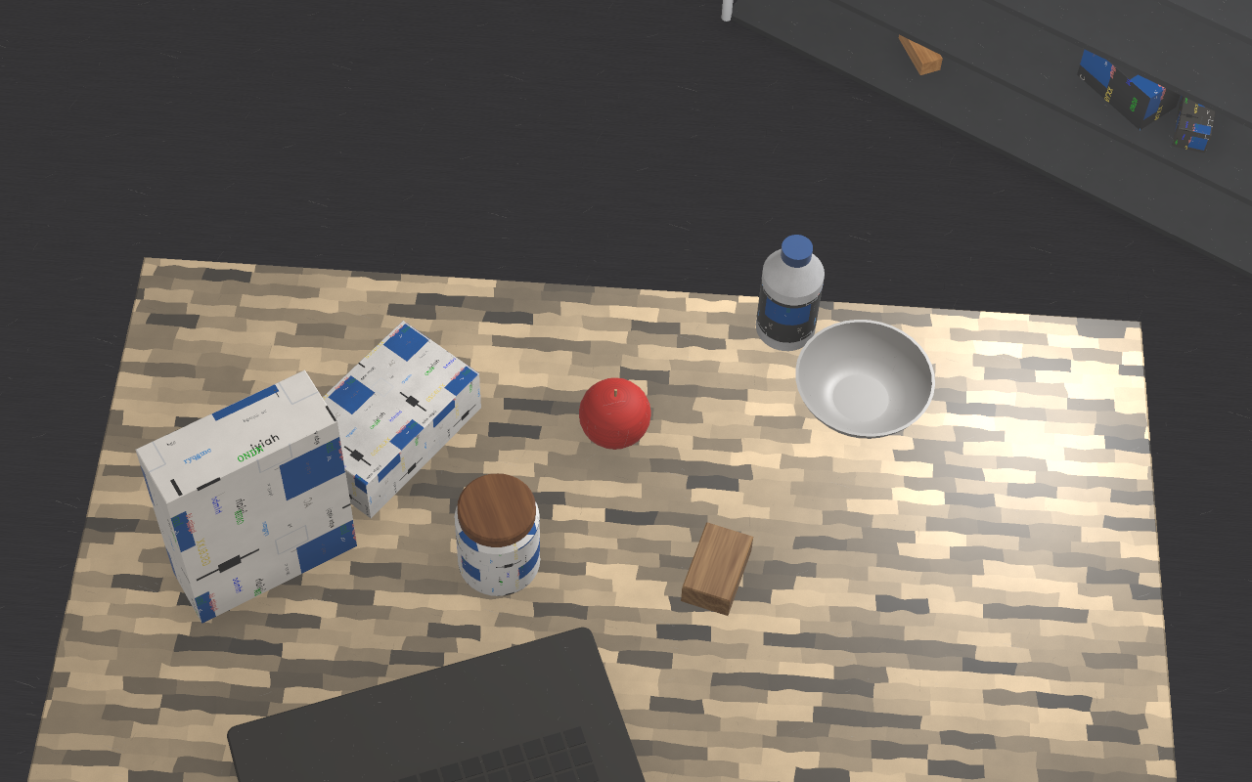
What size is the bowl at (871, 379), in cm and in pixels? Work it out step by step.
Actual size: about 13.6 cm
Endpoints: (795, 379), (934, 379)
Apparent size = 934 - 795 = 139 px
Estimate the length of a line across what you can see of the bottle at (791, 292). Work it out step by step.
Actual size: about 5.8 cm
Endpoints: (760, 288), (819, 297)
Apparent size = sqrt((819 - 760)^2 + (297 - 288)^2) = 60 px
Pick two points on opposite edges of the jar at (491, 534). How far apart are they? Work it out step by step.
Actual size: about 7.5 cm
Endpoints: (456, 534), (539, 534)
Apparent size = 539 - 456 = 83 px
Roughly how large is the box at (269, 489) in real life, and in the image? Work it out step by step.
Actual size: about 17.2 cm
Endpoints: (163, 539), (342, 455)
Apparent size = sqrt((342 - 163)^2 + (539 - 455)^2) = 198 px
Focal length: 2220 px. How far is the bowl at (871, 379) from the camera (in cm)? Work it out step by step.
Distance from the camera = focal length * actual size / apparent size = 2220 * 13.6 / 139 = 217.2 cm
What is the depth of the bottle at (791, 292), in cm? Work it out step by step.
Distance from the camera = focal length * actual size / apparent size = 2220 * 5.8 / 60 = 214.6 cm
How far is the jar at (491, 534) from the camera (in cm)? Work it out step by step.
Distance from the camera = focal length * actual size / apparent size = 2220 * 7.5 / 83 = 200.6 cm
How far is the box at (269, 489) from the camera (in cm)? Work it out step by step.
Distance from the camera = focal length * actual size / apparent size = 2220 * 17.2 / 198 = 192.8 cm
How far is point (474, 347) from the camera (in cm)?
222.0
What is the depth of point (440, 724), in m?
1.985
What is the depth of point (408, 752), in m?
1.970
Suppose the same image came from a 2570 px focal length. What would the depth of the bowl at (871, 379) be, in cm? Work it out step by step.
Distance from the camera = focal length * actual size / apparent size = 2570 * 13.6 / 139 = 251.5 cm
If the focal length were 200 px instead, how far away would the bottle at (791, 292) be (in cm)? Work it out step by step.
Distance from the camera = focal length * actual size / apparent size = 200 * 5.8 / 60 = 19.3 cm
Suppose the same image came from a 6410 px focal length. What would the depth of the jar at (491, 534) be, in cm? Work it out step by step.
Distance from the camera = focal length * actual size / apparent size = 6410 * 7.5 / 83 = 579.2 cm
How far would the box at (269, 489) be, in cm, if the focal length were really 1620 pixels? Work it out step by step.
Distance from the camera = focal length * actual size / apparent size = 1620 * 17.2 / 198 = 140.7 cm
